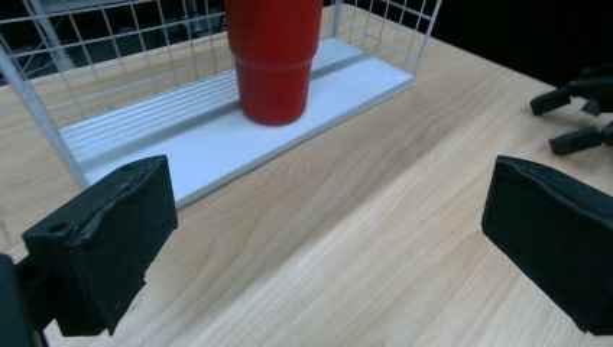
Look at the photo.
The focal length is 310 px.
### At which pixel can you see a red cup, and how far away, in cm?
column 276, row 61, 27.2 cm

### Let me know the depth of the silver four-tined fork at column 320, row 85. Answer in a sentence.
I don't see the silver four-tined fork anywhere in the frame.

